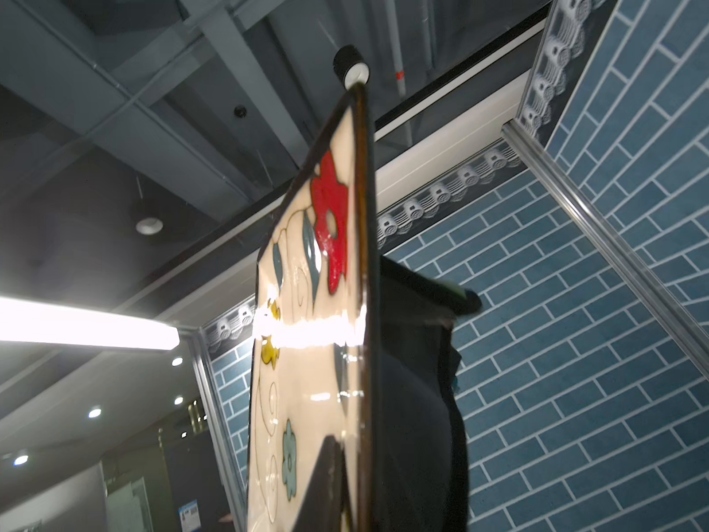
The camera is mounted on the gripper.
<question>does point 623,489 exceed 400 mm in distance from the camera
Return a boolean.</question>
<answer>True</answer>
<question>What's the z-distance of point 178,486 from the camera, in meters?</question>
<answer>I'd estimate 0.781 m.</answer>
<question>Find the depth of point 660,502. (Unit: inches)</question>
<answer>It's about 21.0 in away.</answer>
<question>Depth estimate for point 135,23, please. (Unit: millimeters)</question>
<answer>Close to 1415 mm.</answer>
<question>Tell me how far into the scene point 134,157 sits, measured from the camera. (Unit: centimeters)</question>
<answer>I'd say 167.3 cm.</answer>
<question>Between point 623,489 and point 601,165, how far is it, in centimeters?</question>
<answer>Straight line: 56.7 cm.</answer>
